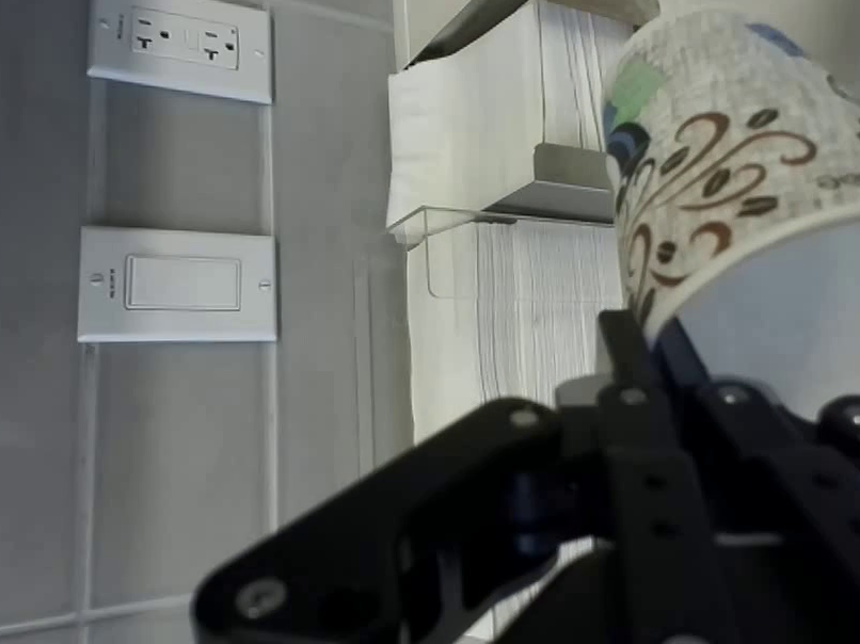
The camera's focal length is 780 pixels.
To slide the light switch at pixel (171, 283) away from the cup, which way do I push it, right or left, from the camera's view?

Left.

Assuming grippers parked at each side edge of the image and the closer one picks things up, will the left gripper pick up the cup?

No.

Pushing the light switch rightward: does that bring it nearer the image centre?

Yes.

